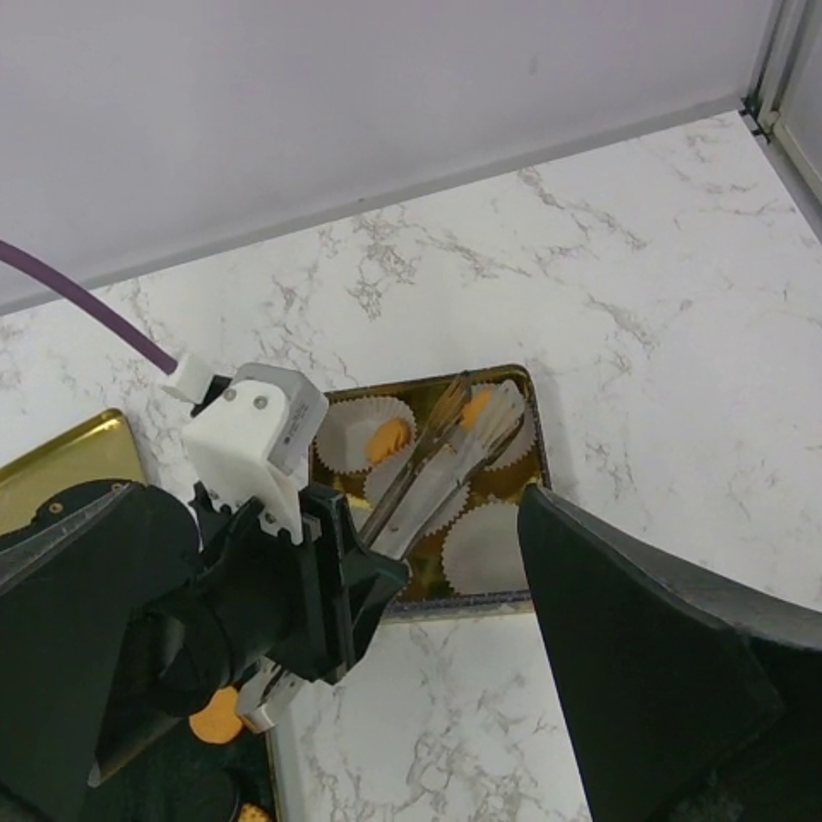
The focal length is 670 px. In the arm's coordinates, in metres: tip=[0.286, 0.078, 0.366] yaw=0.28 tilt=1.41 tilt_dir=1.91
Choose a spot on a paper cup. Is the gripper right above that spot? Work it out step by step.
Paper cup: at (482, 552)
Going straight down, the gripper lands at: (488, 703)
Gap right in the image ≈ 0.010 m
Gap up in the image ≈ 0.093 m
Image right, in the arm's axes = (cos(yaw), sin(yaw)) = (cos(0.28), sin(0.28)) = (0.961, 0.276)
Image up, in the arm's axes = (-sin(yaw), cos(yaw)) = (-0.276, 0.961)
Move = gap right · image right + gap up · image up = 0.010 · (0.961, 0.276) + 0.093 · (-0.276, 0.961) = (-0.016, 0.092) m
Goal = tip + move = (0.286, 0.078) + (-0.016, 0.092) = (0.270, 0.170) m
Length of the move = √((-0.016)² + 0.092²) = 0.093 m
Lined up (within 0.02 m)? 0.093 ≥ 0.02, so no
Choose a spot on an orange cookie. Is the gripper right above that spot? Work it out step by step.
Orange cookie: at (391, 437)
Going straight down, the gripper lands at: (488, 703)
Gap right in the image ≈ -0.048 m
Gap up in the image ≈ 0.189 m
Image right, in the arm's axes = (cos(yaw), sin(yaw)) = (cos(0.28), sin(0.28)) = (0.961, 0.276)
Image up, in the arm's axes = (-sin(yaw), cos(yaw)) = (-0.276, 0.961)
Move = gap right · image right + gap up · image up = -0.048 · (0.961, 0.276) + 0.189 · (-0.276, 0.961) = (-0.098, 0.168) m
Goal = tip + move = (0.286, 0.078) + (-0.098, 0.168) = (0.188, 0.246) m
Length of the move = √((-0.098)² + 0.168²) = 0.194 m
Lined up (within 0.02 m)? 0.194 ≥ 0.02, so no
